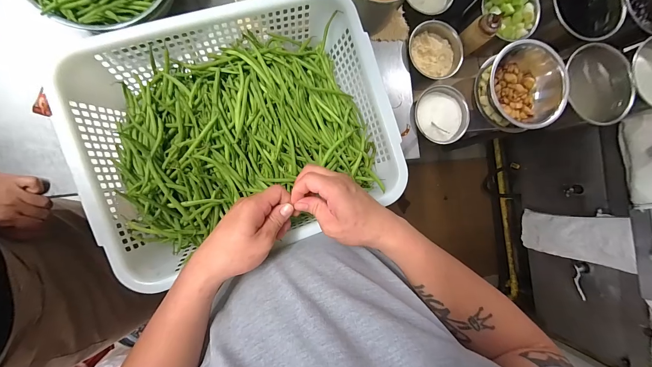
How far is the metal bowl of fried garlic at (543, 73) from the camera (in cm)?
57.4
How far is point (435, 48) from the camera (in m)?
0.555
